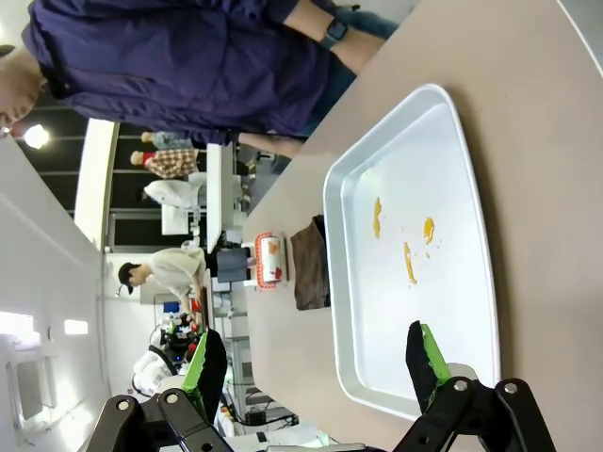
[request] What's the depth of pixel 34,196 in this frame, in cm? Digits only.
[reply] 268.6
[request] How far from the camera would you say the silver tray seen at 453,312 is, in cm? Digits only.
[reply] 32.5
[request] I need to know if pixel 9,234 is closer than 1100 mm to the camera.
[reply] No
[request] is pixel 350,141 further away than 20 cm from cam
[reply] Yes
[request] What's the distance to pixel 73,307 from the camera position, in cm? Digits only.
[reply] 373.9
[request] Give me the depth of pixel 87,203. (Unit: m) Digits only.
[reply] 5.001
